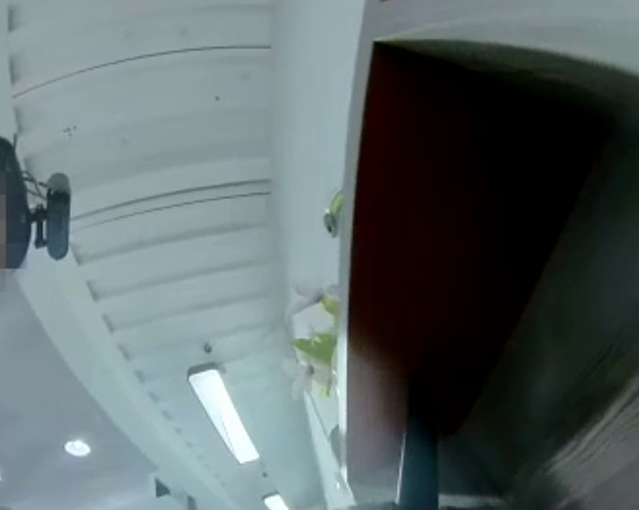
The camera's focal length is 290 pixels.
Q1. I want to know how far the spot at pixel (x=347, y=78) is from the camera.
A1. About 49 cm.

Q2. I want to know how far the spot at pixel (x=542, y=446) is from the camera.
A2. About 13 cm.

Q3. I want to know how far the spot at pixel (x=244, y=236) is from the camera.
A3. About 178 cm.

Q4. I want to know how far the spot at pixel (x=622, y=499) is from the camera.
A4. About 7 cm.

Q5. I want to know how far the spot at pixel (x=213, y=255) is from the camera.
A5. About 177 cm.

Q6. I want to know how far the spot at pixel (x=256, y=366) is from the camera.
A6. About 217 cm.

